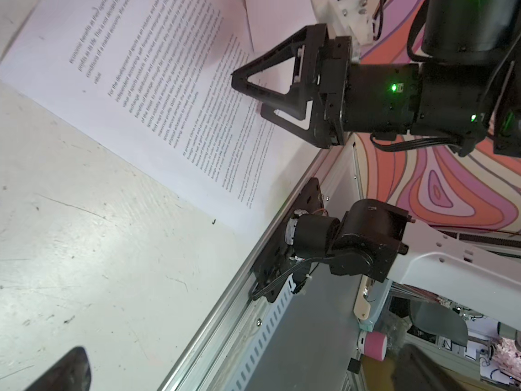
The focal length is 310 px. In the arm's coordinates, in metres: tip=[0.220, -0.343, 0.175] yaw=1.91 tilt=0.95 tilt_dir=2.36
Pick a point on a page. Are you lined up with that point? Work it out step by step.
Page: at (128, 50)
Where the gripper would land, going straight down: (30, 260)
Gap right in the picture ≈ 0.074 m
Gap up in the picture ≈ 0.138 m
Picture right, in the arm's axes = (cos(yaw), sin(yaw)) = (cos(1.91), sin(1.91)) = (-0.333, 0.943)
Picture up, in the arm's axes = (-sin(yaw), cos(yaw)) = (-0.943, -0.333)
Move = gap right × picture right + gap up × picture up = 0.074 × (-0.333, 0.943) + 0.138 × (-0.943, -0.333) = (-0.155, 0.024) m
Goal = tip + move = (0.220, -0.343) + (-0.155, 0.024) = (0.065, -0.319) m
Length of the move = √((-0.155)² + 0.024²) = 0.157 m
Lined up (within 0.02 m)? 0.157 ≥ 0.02, so no
